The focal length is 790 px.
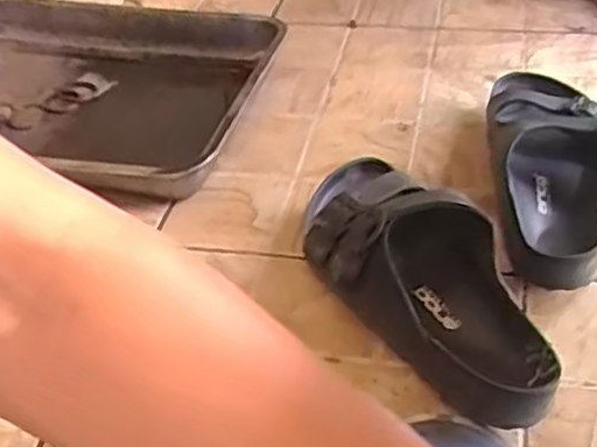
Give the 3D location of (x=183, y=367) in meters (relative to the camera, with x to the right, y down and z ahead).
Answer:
(-0.037, 0.047, 0.258)

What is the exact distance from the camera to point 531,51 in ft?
2.85

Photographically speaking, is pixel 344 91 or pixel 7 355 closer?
pixel 7 355

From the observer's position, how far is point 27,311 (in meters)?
0.25

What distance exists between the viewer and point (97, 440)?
0.866ft

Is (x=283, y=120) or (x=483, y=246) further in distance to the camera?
(x=283, y=120)

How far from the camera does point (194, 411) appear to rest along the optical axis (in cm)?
25.9

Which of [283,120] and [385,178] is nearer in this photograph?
[385,178]

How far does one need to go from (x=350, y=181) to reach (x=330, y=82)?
0.23 metres

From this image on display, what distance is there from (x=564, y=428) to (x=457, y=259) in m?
0.13

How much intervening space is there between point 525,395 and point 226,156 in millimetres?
405

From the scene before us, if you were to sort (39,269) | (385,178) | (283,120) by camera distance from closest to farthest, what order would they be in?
(39,269)
(385,178)
(283,120)

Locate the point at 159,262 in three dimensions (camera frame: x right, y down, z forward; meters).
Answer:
(-0.045, 0.013, 0.260)

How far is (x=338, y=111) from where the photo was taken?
31.52 inches

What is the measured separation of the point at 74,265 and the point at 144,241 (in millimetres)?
24

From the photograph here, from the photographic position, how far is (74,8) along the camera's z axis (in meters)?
0.94

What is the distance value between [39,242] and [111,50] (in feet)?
2.32

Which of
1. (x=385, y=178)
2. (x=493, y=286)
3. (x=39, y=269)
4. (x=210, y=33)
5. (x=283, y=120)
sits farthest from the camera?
(x=210, y=33)

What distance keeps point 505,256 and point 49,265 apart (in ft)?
1.35

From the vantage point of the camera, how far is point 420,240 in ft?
1.87

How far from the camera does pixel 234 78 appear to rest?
0.86 metres

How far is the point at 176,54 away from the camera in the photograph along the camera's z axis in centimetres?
89.3

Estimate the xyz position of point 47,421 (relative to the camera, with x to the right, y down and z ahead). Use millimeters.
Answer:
(-82, 65, 263)
